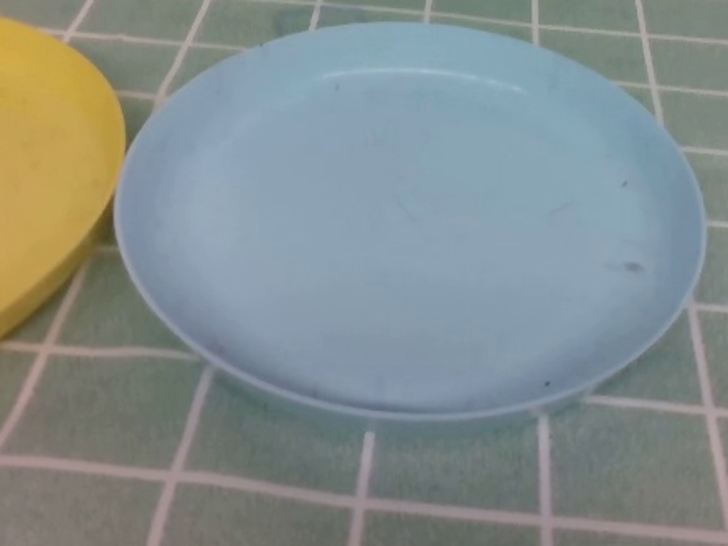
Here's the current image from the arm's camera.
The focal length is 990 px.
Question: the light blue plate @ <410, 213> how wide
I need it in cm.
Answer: roughly 19.0 cm

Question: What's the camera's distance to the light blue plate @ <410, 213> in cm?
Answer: Depth: 34.2 cm.

